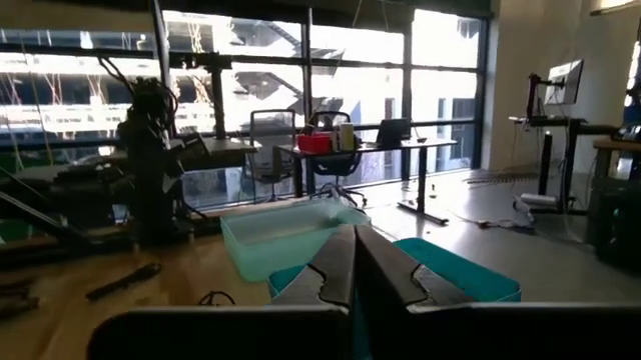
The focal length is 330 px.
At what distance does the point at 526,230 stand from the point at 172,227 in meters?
3.090

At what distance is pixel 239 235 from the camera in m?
0.675

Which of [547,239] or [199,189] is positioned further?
[199,189]

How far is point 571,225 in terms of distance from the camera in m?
2.964

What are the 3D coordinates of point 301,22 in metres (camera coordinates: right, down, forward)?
(-0.300, -1.920, 3.916)

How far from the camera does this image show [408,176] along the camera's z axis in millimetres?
4648

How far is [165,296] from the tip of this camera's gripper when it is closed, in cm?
48.7

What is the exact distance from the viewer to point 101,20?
305.2cm

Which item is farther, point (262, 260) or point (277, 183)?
point (277, 183)

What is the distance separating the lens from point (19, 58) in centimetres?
285.0

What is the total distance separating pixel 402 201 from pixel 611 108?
315.4 cm

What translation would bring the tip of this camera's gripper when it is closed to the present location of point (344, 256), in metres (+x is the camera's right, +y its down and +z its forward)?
(-0.006, 0.000, -0.030)

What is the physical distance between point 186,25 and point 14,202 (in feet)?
11.476

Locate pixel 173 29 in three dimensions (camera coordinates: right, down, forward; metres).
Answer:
(-1.632, -1.614, 3.430)

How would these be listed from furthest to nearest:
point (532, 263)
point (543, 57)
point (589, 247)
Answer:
point (543, 57), point (589, 247), point (532, 263)

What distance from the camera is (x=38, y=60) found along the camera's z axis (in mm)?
2900

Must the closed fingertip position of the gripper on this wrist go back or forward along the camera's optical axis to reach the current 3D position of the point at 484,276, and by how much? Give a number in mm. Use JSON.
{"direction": "forward", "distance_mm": 307}

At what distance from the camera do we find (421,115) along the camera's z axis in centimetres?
474.1

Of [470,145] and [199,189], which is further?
[470,145]

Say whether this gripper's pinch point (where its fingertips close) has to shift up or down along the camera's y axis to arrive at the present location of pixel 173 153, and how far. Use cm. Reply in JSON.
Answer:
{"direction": "up", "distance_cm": 6.7}

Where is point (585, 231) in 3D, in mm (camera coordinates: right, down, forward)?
(2256, 445, 2797)

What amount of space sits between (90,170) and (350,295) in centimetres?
126.5

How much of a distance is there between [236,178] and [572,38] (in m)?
4.872

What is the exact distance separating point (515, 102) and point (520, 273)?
3.522 meters

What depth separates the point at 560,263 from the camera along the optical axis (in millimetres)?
2326

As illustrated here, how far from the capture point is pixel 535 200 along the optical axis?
316.6cm

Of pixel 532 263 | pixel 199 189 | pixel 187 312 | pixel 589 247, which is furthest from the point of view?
pixel 199 189
